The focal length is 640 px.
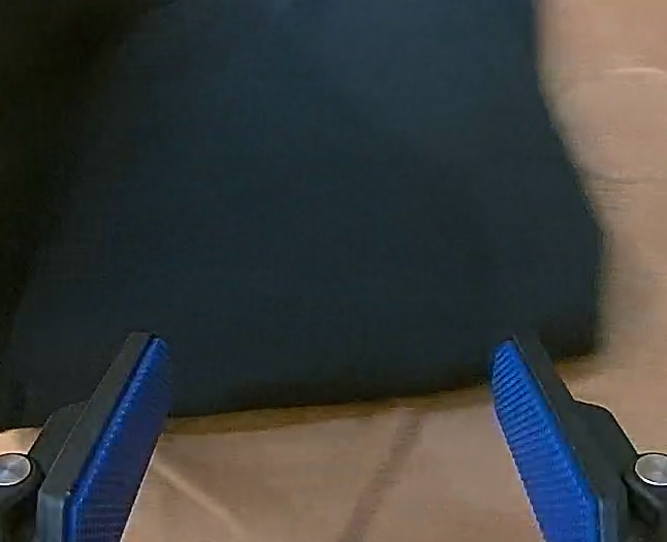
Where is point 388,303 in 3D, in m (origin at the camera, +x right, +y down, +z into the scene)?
(0.017, 0.010, 0.204)

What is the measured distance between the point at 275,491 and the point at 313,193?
10.8cm

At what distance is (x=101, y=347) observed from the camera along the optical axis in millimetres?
253

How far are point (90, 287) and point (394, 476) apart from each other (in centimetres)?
16.3

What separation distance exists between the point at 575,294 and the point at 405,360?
5.4 centimetres

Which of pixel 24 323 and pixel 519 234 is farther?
pixel 24 323

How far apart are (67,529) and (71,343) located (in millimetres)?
209

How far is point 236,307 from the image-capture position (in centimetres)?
23.1

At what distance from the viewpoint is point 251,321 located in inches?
8.86

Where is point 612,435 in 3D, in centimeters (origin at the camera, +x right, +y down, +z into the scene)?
(4.0, 2.5, 8.6)

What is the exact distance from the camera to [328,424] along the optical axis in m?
0.197

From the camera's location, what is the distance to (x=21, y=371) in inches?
10.80

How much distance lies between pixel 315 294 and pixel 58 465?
14.3 centimetres

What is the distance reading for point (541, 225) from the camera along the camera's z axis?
0.626 feet

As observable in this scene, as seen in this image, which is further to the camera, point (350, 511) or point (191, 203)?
point (191, 203)

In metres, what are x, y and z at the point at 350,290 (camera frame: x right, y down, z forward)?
(0.006, 0.007, 0.212)

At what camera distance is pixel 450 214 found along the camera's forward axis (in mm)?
207

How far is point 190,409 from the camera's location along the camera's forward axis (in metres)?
0.221

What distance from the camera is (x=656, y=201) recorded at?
17.8 centimetres

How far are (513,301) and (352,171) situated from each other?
81mm
